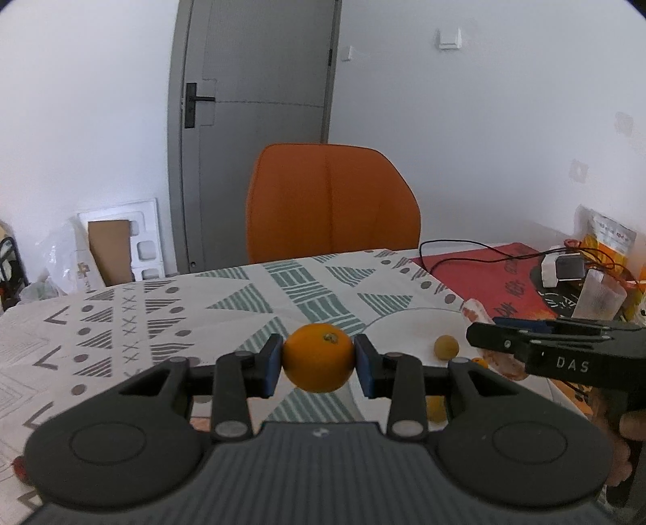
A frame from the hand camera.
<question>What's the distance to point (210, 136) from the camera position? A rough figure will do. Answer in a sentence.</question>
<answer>Its depth is about 132 centimetres.</answer>
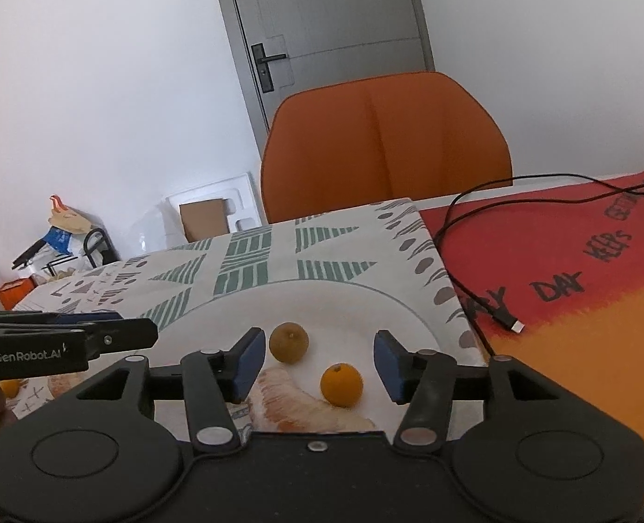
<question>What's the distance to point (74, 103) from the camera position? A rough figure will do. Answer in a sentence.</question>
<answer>Its depth is about 133 centimetres.</answer>
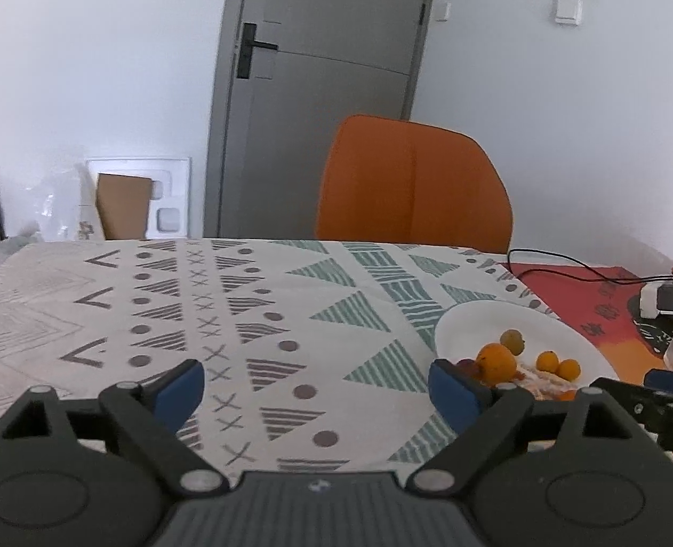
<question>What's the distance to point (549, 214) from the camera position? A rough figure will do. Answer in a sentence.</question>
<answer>Its depth is about 102 centimetres.</answer>
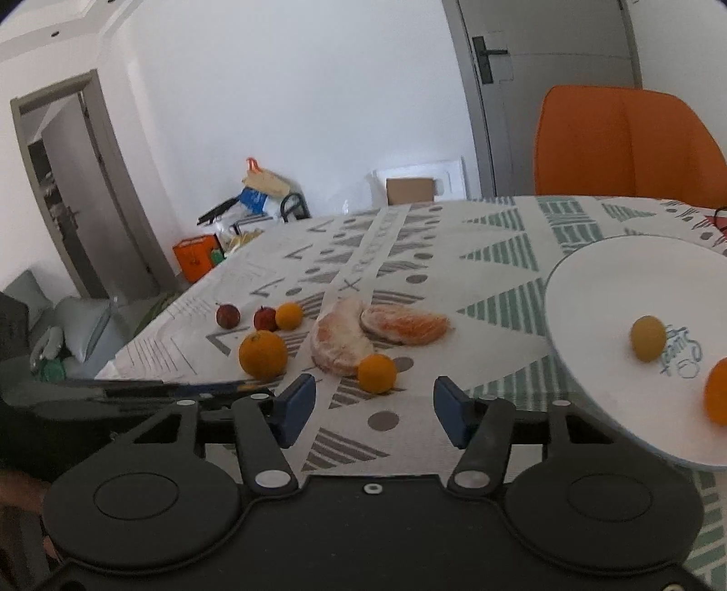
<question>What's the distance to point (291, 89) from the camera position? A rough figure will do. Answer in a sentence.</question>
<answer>Its depth is about 151 centimetres.</answer>
